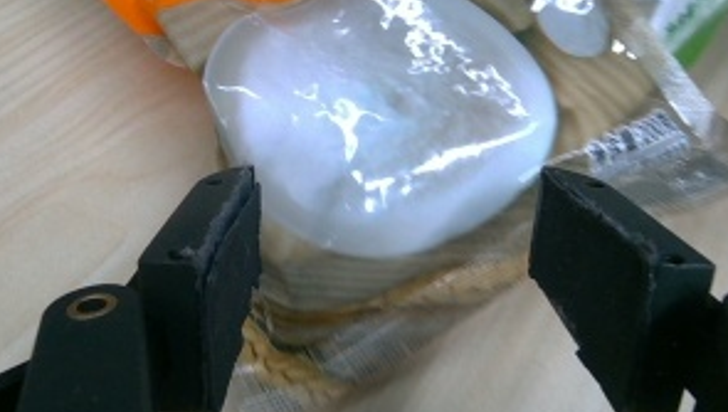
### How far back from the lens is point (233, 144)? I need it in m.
0.123m

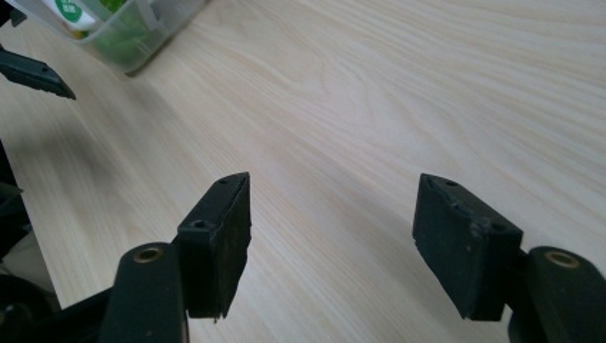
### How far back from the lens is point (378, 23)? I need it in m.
0.222m

